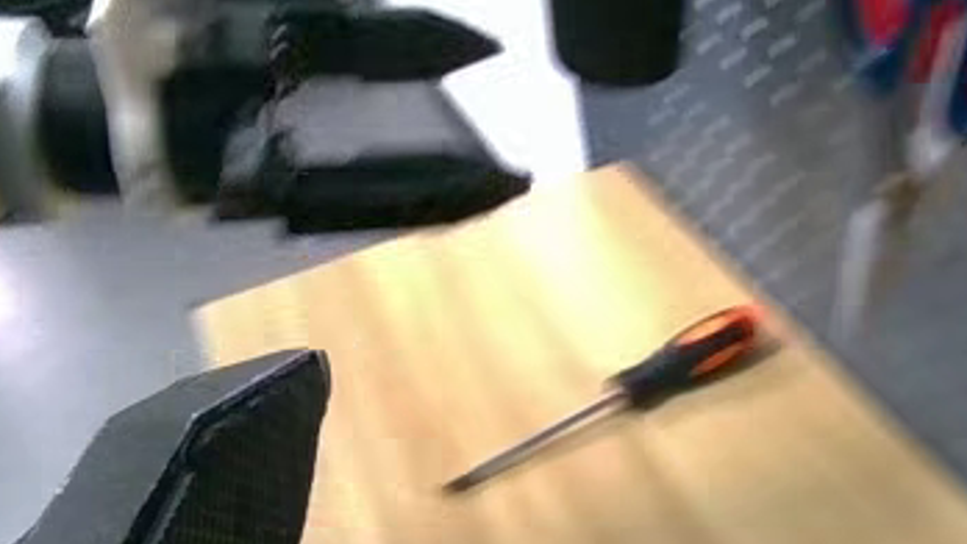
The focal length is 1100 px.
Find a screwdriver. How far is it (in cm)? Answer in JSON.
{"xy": [709, 348], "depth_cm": 54.5}
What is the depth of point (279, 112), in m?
0.34
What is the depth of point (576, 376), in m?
0.56
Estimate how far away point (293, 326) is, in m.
0.63
